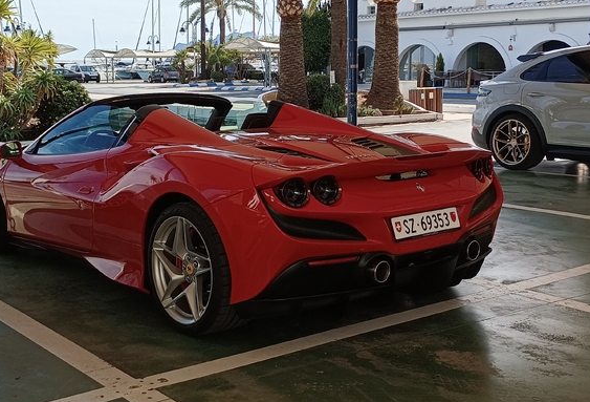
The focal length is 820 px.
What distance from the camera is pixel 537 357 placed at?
13.0 feet

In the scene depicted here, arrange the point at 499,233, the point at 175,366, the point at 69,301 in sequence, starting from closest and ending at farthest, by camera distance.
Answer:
the point at 175,366, the point at 69,301, the point at 499,233

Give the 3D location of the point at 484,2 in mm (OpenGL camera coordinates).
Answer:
(10126, 10576, -43890)

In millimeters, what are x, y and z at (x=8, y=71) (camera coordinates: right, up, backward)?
(-5824, 2624, -16553)

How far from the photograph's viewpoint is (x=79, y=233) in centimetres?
491

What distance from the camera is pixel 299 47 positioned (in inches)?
910

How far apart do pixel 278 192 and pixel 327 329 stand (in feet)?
3.15

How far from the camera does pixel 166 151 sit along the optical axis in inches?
174

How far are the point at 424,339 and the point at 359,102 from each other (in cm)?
2184

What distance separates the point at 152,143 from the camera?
464cm

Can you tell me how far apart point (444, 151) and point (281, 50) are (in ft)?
62.2

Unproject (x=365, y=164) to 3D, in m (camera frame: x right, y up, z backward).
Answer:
(0.34, 0.18, -4.02)

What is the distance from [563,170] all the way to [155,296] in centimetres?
797

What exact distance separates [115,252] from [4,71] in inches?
496

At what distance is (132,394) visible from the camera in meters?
3.49

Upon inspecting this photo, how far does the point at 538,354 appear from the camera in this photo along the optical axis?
4.00m

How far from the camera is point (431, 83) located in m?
39.7

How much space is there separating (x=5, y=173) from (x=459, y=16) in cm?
4166

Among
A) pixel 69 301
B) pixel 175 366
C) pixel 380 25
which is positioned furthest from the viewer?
pixel 380 25

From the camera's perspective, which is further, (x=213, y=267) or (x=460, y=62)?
(x=460, y=62)

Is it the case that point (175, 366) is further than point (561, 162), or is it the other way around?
point (561, 162)

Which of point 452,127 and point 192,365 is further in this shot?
point 452,127

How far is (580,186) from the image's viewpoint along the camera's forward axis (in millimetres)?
9595
